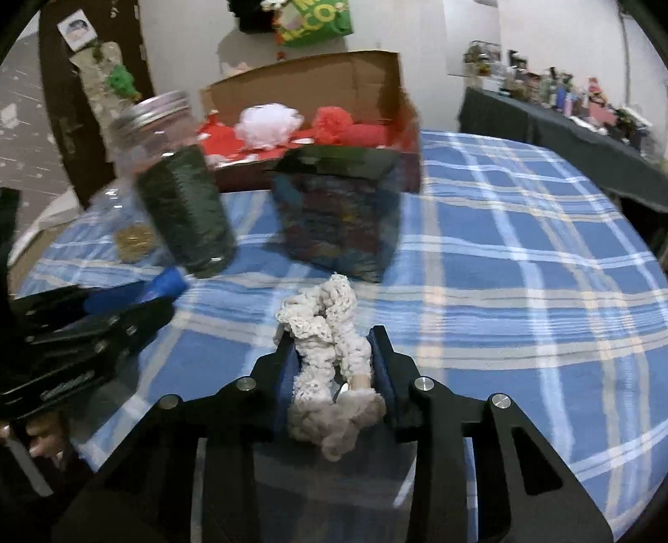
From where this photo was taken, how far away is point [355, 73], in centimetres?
Approximately 34.2 cm.
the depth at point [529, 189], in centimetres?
21.8 cm.
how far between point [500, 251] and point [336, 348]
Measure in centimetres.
Looks like 13.3 cm.
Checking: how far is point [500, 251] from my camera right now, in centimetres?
It's about 15.5 cm away.
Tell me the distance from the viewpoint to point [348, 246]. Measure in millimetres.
Its depth is about 143 mm.
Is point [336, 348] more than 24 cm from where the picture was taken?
nope
